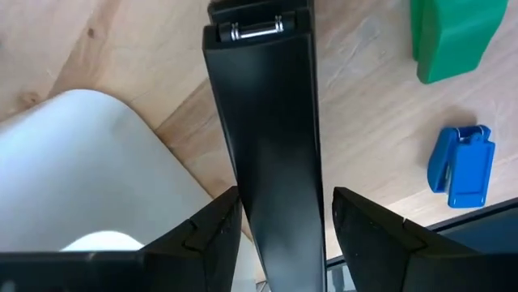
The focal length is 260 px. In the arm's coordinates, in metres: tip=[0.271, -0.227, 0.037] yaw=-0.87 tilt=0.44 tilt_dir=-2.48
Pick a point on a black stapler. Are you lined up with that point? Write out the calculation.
Black stapler: pixel (265, 146)
Where the gripper would land: (285, 194)
Error right in the image ≈ -0.009 m
Error up in the image ≈ 0.033 m
Image right, in the arm's axes = (cos(yaw), sin(yaw)) = (cos(-0.87), sin(-0.87)) = (0.645, -0.764)
Image up, in the arm's axes = (-sin(yaw), cos(yaw)) = (0.764, 0.645)
Move = error right × image right + error up × image up = -0.009 × (0.645, -0.764) + 0.033 × (0.764, 0.645) = (0.019, 0.028) m
Goal = tip + move = (0.271, -0.227) + (0.019, 0.028) = (0.290, -0.199) m
Distance to move = √(0.019² + 0.028²) = 0.034 m
Lined up (within 0.02 m)? 0.034 ≥ 0.02, so no
